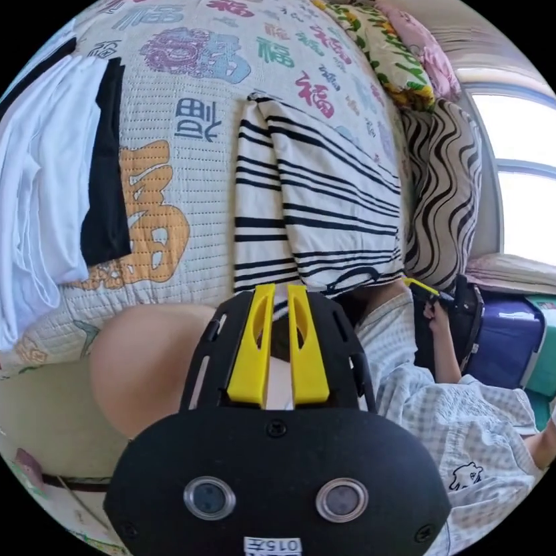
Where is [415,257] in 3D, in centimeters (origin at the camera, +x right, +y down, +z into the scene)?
(57.3, -8.7, 65.5)

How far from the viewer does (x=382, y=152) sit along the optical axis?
0.48m

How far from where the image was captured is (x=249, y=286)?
0.836ft

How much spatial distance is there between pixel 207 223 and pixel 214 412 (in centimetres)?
20.7

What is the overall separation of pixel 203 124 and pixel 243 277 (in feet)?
0.70

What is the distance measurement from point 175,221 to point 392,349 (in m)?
0.54

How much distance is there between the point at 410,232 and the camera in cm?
69.1

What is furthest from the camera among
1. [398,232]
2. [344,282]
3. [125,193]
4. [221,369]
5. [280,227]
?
[398,232]

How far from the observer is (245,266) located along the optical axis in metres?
0.25

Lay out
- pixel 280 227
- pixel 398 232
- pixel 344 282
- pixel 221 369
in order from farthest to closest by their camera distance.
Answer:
pixel 398 232
pixel 344 282
pixel 280 227
pixel 221 369

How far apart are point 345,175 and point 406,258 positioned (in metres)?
0.55

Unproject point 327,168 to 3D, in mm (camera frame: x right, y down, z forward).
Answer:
(92, -206, 311)

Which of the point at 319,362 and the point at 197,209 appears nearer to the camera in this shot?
the point at 319,362

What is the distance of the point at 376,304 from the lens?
21.23 inches

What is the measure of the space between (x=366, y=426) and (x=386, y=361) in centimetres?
45.4

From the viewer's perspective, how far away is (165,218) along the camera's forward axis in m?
0.18

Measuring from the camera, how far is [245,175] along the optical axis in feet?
0.76

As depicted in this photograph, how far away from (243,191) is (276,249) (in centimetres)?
9.6

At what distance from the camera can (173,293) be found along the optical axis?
19.4cm

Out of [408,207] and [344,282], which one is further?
[408,207]

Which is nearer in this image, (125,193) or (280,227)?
(125,193)

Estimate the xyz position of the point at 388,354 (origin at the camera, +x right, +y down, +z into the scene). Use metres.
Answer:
(0.282, 0.196, 0.407)

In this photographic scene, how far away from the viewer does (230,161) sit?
21.6 centimetres
